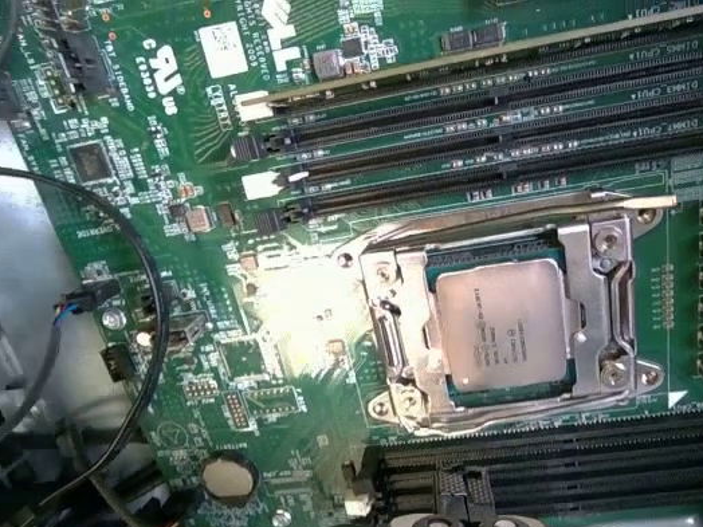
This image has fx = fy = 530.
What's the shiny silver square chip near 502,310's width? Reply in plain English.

I'd estimate 3.9 centimeters.

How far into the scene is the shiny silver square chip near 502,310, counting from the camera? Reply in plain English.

16.7 centimeters, roughly.

